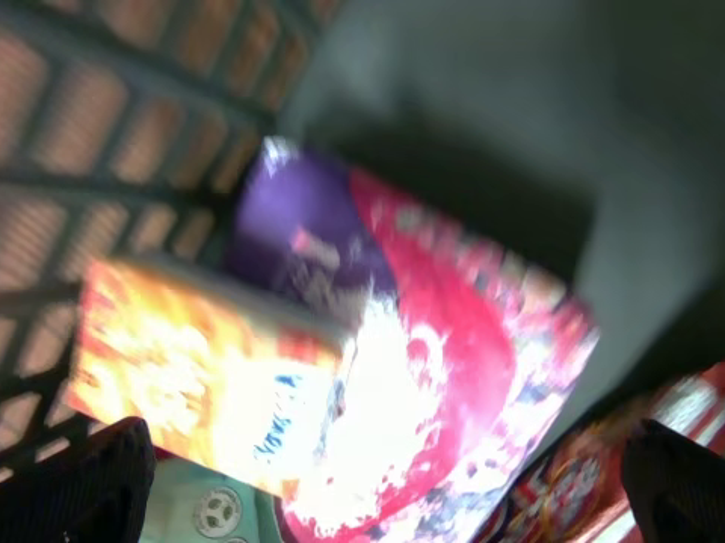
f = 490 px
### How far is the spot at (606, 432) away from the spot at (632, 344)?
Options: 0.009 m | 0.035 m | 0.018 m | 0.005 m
0.035 m

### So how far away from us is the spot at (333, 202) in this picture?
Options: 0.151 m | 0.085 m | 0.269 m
0.151 m

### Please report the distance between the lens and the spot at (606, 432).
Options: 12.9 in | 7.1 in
7.1 in

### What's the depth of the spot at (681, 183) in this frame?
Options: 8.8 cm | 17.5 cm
17.5 cm

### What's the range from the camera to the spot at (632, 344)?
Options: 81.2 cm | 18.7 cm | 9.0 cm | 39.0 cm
18.7 cm

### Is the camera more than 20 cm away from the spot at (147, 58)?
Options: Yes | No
No

